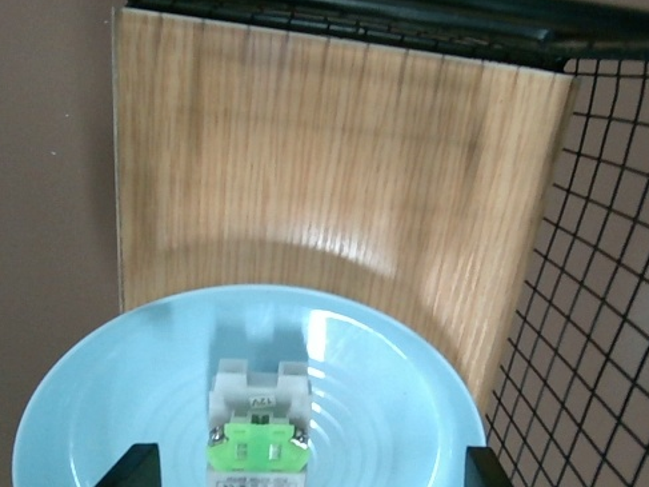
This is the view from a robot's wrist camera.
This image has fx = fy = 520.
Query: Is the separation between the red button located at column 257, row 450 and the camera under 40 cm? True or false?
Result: true
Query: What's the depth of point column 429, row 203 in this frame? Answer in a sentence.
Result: That's 19.0 cm.
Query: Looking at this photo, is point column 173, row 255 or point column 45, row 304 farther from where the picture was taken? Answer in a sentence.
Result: Point column 45, row 304 lies farther out.
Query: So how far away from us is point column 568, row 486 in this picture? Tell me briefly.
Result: 43.8 cm.
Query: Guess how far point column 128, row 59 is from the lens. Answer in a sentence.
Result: It's about 16.6 cm away.
